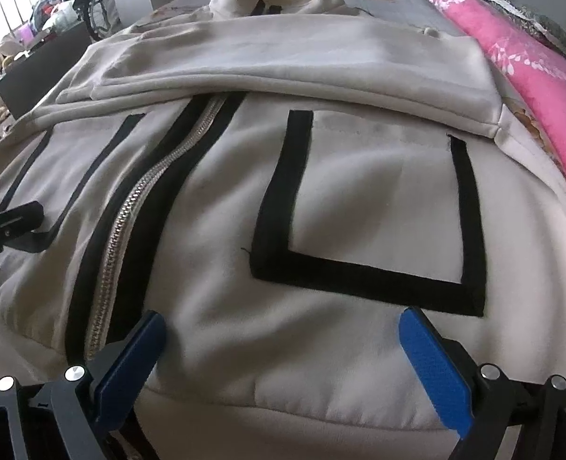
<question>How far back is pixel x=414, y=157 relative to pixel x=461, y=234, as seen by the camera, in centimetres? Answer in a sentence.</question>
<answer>In this image, pixel x=414, y=157 is behind pixel x=461, y=234 by roughly 2.5 cm.</answer>
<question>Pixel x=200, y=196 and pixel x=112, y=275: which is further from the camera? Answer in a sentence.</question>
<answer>From the camera's viewpoint, the farther of pixel x=200, y=196 and pixel x=112, y=275 is pixel x=200, y=196.</answer>
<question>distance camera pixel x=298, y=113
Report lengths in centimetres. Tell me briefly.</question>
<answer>In camera coordinates, pixel x=298, y=113 has a depth of 17.7 cm.</answer>
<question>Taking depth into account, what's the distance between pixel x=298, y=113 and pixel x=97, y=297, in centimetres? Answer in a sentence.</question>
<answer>The actual distance between pixel x=298, y=113 and pixel x=97, y=297 is close to 15.7 cm.</answer>
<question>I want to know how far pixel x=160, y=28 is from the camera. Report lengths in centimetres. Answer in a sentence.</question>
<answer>From the look of it, pixel x=160, y=28 is 25.4 cm from the camera.</answer>
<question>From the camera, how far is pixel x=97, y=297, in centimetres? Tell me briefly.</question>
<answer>Pixel x=97, y=297 is at a depth of 10.9 cm.</answer>
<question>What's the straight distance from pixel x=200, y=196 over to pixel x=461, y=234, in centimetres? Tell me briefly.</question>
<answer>Pixel x=200, y=196 and pixel x=461, y=234 sit about 13.2 cm from each other.</answer>
